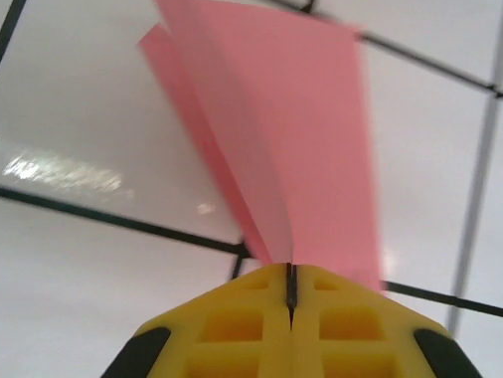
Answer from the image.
Operator: The pink-red paper at (262,84) width?
Robot: 7.4 cm.
Operator: Work out how far the pink-red paper at (262,84) is from the camera's viewpoint.
Robot: 14.6 cm.
Operator: Length of the pink-red paper at (262,84) (longest side)?
Robot: 12.9 cm.
